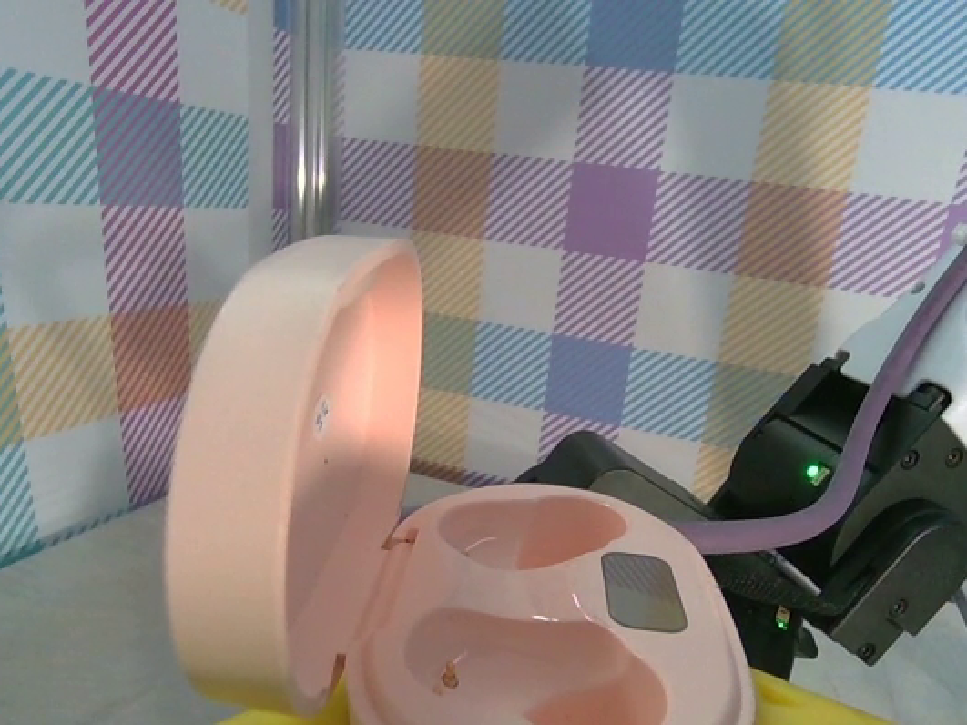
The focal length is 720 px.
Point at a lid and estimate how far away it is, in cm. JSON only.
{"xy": [294, 445], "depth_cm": 4.9}
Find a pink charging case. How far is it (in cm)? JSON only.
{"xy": [532, 645], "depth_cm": 6.8}
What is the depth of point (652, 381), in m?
0.757
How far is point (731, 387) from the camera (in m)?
0.733
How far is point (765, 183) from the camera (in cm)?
67.3
